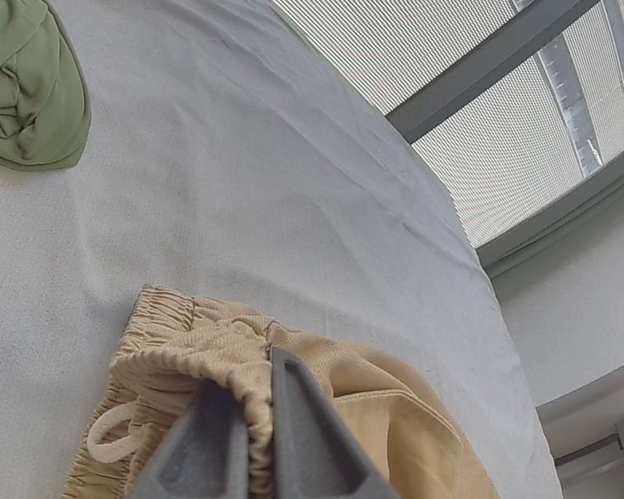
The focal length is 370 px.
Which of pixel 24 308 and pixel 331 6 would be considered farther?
pixel 331 6

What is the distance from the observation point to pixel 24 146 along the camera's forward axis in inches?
6.39

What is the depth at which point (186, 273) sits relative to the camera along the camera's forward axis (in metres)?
0.246

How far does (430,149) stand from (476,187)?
0.389 meters

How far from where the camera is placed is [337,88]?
0.952 metres

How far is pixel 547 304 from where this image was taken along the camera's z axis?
6.125 feet

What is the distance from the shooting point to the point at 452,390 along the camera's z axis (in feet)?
1.728

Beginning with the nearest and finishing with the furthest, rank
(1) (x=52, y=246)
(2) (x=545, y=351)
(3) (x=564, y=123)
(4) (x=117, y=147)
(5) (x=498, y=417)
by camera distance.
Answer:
(1) (x=52, y=246)
(4) (x=117, y=147)
(5) (x=498, y=417)
(3) (x=564, y=123)
(2) (x=545, y=351)

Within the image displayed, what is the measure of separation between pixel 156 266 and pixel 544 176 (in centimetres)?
204.3

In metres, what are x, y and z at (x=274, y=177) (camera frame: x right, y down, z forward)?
(-0.041, -0.080, 0.406)

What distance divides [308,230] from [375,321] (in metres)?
0.131

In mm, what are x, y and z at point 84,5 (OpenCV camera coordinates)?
(-214, -226, 259)

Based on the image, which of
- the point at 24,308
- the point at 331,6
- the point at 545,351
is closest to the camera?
the point at 24,308

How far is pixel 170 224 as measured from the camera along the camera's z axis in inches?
9.98

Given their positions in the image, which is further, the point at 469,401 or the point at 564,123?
the point at 564,123

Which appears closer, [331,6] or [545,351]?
[331,6]

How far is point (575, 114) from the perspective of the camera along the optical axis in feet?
4.881

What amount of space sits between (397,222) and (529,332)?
5.299ft

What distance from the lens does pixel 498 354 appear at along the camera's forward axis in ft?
2.896

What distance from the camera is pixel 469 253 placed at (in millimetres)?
1269

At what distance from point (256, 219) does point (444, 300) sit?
496 millimetres

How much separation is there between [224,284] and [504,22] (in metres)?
1.556

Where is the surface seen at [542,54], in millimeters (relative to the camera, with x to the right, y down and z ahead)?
(946, -710, 1233)
